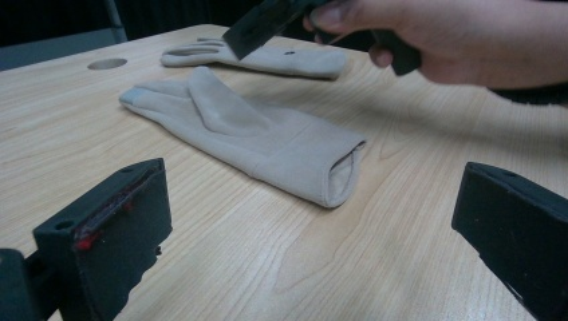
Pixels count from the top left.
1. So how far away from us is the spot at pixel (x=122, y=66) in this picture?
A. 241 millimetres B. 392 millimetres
B. 392 millimetres
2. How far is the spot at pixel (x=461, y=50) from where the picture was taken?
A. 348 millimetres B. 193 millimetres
B. 193 millimetres
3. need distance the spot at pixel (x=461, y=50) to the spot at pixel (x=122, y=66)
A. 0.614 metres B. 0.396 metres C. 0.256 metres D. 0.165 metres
B. 0.396 metres
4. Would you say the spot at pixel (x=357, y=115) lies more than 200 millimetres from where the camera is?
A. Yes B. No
A. Yes
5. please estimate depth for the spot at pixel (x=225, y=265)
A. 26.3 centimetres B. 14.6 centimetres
B. 14.6 centimetres
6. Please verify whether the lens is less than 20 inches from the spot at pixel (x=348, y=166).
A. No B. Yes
B. Yes
